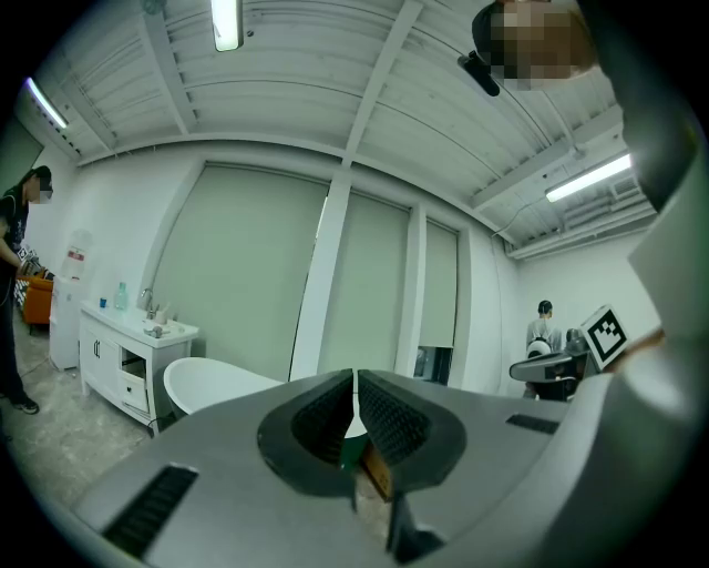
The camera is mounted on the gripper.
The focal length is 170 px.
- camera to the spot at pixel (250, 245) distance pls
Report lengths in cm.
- Approximately 138.5 centimeters.
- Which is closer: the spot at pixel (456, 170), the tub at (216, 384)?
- The tub at (216, 384), it seems.
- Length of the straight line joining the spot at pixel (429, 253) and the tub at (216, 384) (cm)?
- About 248.0 centimeters apart.
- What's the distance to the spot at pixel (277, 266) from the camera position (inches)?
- About 56.6 inches.
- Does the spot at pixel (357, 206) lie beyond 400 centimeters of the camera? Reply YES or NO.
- NO.
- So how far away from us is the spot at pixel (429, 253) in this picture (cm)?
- I'd estimate 204.4 centimeters.
